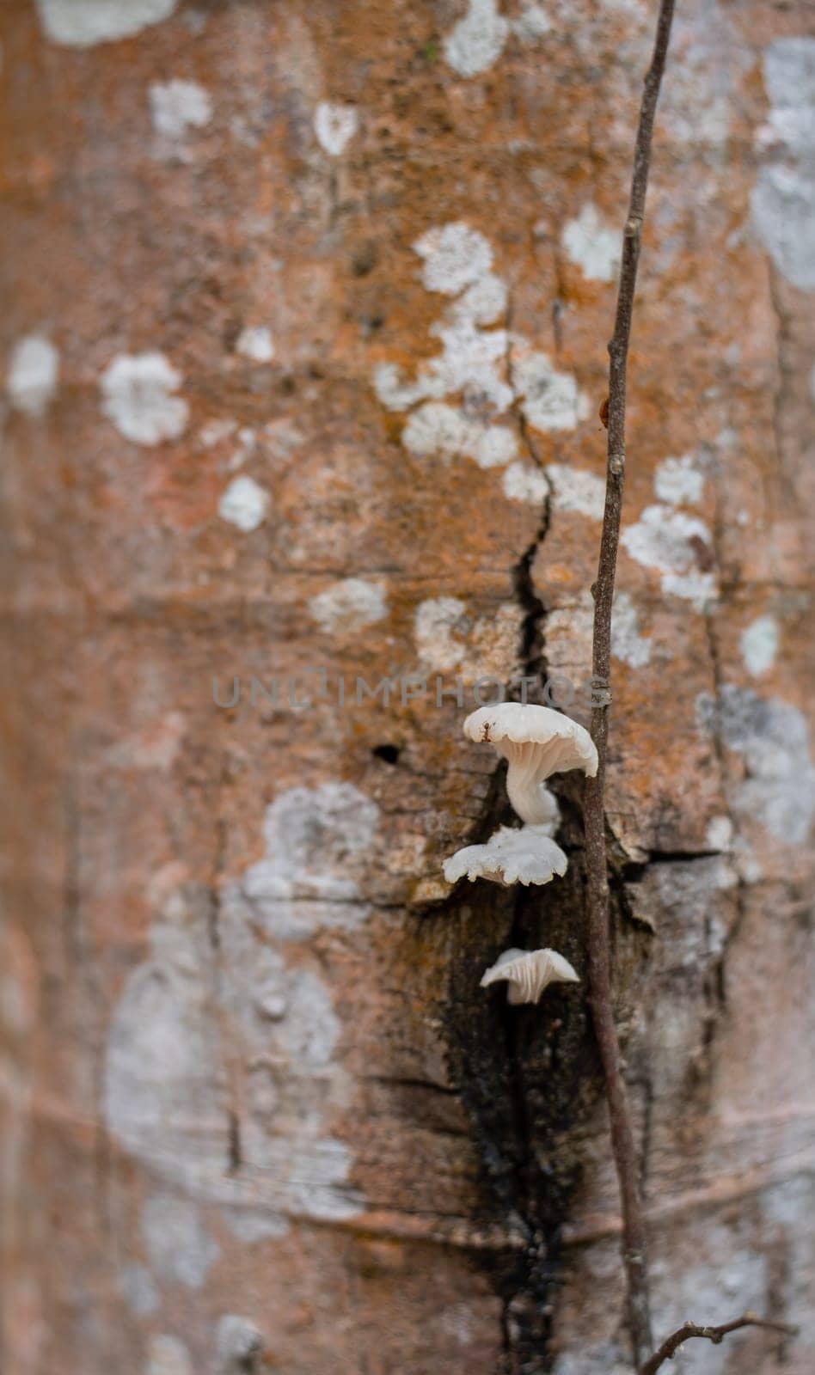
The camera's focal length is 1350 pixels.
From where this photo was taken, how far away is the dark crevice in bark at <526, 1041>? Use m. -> about 0.258 m
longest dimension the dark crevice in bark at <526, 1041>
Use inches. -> about 7.2 in
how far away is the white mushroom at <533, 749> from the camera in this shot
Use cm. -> about 24.5 cm
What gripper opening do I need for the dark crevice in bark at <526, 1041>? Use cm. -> about 2.6 cm
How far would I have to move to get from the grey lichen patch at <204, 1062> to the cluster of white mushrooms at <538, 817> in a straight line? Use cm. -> about 8.8 cm
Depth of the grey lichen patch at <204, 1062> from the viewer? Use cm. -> about 27.8 cm
